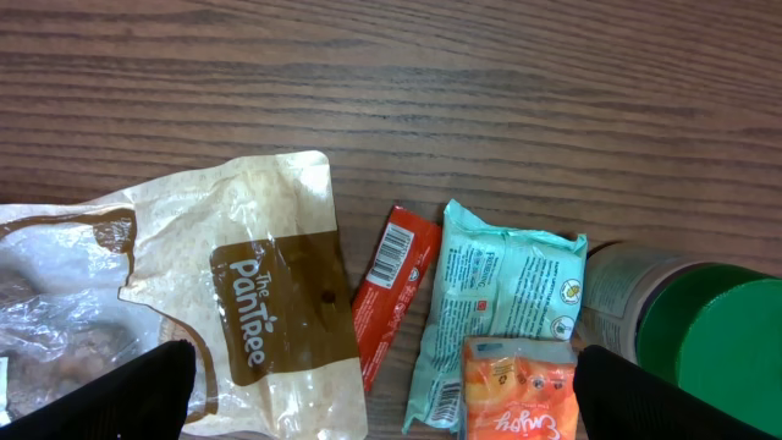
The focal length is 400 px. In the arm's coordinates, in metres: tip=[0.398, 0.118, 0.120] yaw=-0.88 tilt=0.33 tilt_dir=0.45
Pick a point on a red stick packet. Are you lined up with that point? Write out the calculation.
Red stick packet: pixel (408, 246)
Where the gripper would land: (370, 259)
Error right in the image ≈ 0.021 m
Error up in the image ≈ 0.008 m
Image right, in the arm's axes = (cos(yaw), sin(yaw)) = (cos(-0.88), sin(-0.88)) = (0.637, -0.771)
Image up, in the arm's axes = (-sin(yaw), cos(yaw)) = (0.771, 0.637)
Move = error right · image right + error up · image up = 0.021 · (0.637, -0.771) + 0.008 · (0.771, 0.637) = (0.020, -0.011) m
New position = tip + move = (0.398, 0.118) + (0.020, -0.011) = (0.418, 0.107) m
Distance to move = √(0.020² + (-0.011)²) = 0.023 m
Lined up (within 0.02 m)? 0.023 ≥ 0.02, so no
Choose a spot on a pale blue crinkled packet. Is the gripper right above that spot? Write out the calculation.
Pale blue crinkled packet: pixel (508, 279)
Where the gripper would land: (370, 259)
Error right in the image ≈ 0.070 m
Error up in the image ≈ -0.008 m
Image right, in the arm's axes = (cos(yaw), sin(yaw)) = (cos(-0.88), sin(-0.88)) = (0.637, -0.771)
Image up, in the arm's axes = (-sin(yaw), cos(yaw)) = (0.771, 0.637)
Move = error right · image right + error up · image up = 0.070 · (0.637, -0.771) + (-0.008) · (0.771, 0.637) = (0.038, -0.059) m
New position = tip + move = (0.398, 0.118) + (0.038, -0.059) = (0.436, 0.059) m
Distance to move = √(0.038² + (-0.059)²) = 0.070 m
Lined up (within 0.02 m)? 0.070 ≥ 0.02, so no
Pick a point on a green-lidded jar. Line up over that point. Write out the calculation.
Green-lidded jar: pixel (679, 311)
Where the gripper would land: (370, 259)
Error right in the image ≈ 0.116 m
Error up in the image ≈ -0.007 m
Image right, in the arm's axes = (cos(yaw), sin(yaw)) = (cos(-0.88), sin(-0.88)) = (0.637, -0.771)
Image up, in the arm's axes = (-sin(yaw), cos(yaw)) = (0.771, 0.637)
Move = error right · image right + error up · image up = 0.116 · (0.637, -0.771) + (-0.007) · (0.771, 0.637) = (0.068, -0.094) m
New position = tip + move = (0.398, 0.118) + (0.068, -0.094) = (0.466, 0.024) m
Distance to move = √(0.068² + (-0.094)²) = 0.116 m
Lined up before moving (within 0.02 m)? 0.116 ≥ 0.02, so no
